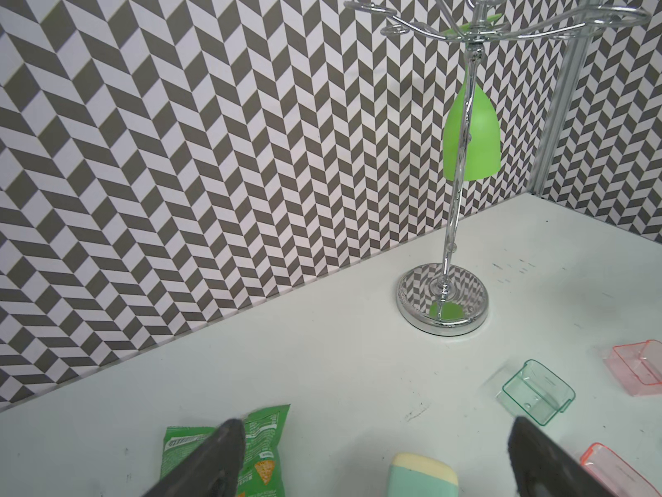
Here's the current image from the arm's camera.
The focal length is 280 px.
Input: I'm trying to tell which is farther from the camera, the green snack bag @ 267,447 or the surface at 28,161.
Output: the surface at 28,161
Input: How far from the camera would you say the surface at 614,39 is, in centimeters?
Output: 55 centimeters
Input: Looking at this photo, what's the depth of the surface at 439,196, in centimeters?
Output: 62 centimeters
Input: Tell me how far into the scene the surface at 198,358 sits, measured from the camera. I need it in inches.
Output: 17 inches
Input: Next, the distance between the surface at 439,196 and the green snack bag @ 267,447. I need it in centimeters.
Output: 55 centimeters
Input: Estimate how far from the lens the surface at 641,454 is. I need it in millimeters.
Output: 246 millimeters
